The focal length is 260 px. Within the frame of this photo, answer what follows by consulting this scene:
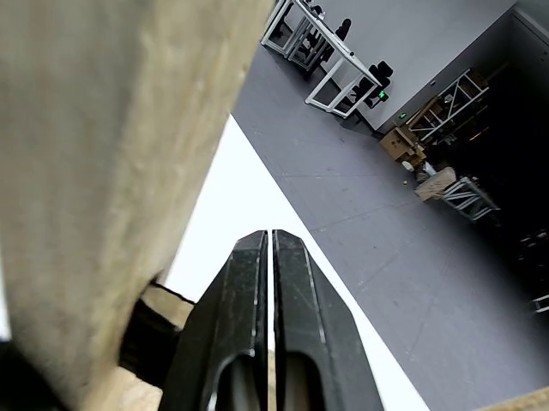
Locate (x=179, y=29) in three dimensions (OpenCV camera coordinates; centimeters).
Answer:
(-1.5, -3.2, 4.3)

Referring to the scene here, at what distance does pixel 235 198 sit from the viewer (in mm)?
307

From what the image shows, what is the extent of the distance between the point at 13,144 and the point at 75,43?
1.02 inches

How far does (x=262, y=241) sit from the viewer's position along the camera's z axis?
0.261 feet

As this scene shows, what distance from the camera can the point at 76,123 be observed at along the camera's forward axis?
4.8cm

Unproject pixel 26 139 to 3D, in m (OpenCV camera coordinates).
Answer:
(-0.049, -0.016, 0.051)

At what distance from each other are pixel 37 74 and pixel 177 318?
0.061 meters

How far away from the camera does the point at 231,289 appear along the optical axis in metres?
0.063

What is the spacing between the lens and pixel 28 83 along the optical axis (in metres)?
0.046

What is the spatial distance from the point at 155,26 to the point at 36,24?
0.021 meters

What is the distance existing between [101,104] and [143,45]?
1.3cm

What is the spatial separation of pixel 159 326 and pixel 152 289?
0.035ft

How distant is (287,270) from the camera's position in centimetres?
6.7

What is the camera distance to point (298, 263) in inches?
2.75

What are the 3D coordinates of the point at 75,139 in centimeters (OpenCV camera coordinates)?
(-3.7, -1.6, 5.0)

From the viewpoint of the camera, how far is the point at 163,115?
5.0cm

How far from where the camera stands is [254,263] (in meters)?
0.070
